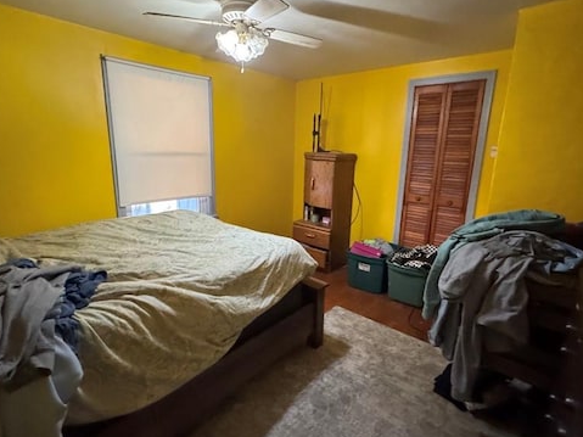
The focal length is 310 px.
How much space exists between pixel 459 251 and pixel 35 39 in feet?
10.1

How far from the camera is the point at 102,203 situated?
8.83ft

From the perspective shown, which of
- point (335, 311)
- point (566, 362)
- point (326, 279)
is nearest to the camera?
point (566, 362)

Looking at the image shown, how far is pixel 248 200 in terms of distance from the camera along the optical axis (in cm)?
385

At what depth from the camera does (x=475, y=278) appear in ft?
4.75

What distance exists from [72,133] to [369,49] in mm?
2566

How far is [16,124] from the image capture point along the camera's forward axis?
86.3 inches

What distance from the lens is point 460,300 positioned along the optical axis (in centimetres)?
147

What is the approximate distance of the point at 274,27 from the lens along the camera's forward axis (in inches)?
88.0

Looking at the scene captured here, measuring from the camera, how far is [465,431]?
1548 mm

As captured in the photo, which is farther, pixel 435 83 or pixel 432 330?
pixel 435 83

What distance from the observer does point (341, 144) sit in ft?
12.5

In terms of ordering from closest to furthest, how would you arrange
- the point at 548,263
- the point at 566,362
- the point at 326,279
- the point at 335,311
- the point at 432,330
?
the point at 566,362
the point at 548,263
the point at 432,330
the point at 335,311
the point at 326,279

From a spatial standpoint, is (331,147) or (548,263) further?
(331,147)

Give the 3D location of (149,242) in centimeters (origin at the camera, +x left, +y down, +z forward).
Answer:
(96, 17, 208)

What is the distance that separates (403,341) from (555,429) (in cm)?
134

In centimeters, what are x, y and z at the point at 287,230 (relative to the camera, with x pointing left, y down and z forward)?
(5, 18, 451)

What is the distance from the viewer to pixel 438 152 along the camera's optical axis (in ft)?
10.2

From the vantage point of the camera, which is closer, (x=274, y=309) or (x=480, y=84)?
(x=274, y=309)

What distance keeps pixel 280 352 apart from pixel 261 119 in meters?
2.78

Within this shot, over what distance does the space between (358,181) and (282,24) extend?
6.60 ft

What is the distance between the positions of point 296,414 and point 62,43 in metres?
2.99

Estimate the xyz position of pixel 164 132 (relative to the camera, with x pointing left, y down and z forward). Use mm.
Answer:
(1208, -826, 2939)
